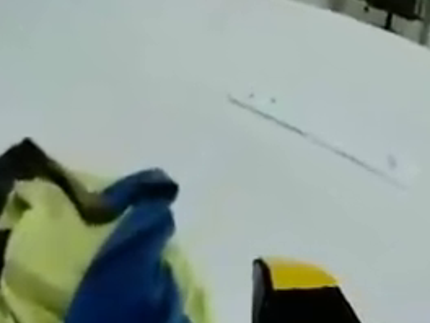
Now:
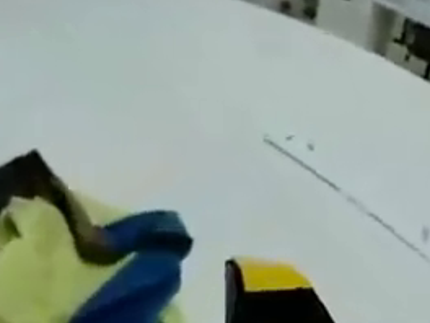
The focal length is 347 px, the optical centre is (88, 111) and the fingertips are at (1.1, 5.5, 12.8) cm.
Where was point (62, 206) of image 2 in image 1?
[60, 182]
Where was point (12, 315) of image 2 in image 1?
[44, 273]
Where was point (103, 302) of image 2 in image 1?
[114, 247]
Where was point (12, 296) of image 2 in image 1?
[38, 257]
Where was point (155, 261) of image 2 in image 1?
[149, 210]
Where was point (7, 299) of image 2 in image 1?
[34, 261]
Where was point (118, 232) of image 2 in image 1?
[113, 193]
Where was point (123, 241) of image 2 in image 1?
[119, 199]
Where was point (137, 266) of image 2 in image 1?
[134, 217]
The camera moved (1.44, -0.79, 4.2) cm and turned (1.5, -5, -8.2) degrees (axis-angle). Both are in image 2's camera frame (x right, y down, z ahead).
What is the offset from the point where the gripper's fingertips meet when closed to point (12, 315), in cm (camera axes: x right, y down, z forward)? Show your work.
Match in image 1: (44, 273)
Lens distortion: too large to triangulate
Depth ≈ 16.7 cm
Right of the camera ≈ -4.3 cm
Down from the camera ≈ 11.5 cm
From the fingertips = (right, down, depth) - fingertips = (-4.3, 11.5, 16.7) - (1.1, 5.5, 12.8) = (-5.4, 6.0, 3.9) cm
If I closed now, would that point be between the fingertips? no
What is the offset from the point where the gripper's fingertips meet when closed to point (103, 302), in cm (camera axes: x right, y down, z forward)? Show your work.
Match in image 1: (114, 247)
Lens distortion: too large to triangulate
Depth ≈ 17.2 cm
Right of the camera ≈ 0.8 cm
Down from the camera ≈ 10.7 cm
From the fingertips = (right, down, depth) - fingertips = (0.8, 10.7, 17.2) - (1.1, 5.5, 12.8) = (-0.3, 5.2, 4.4) cm
If I closed now, would that point be between the fingertips? no
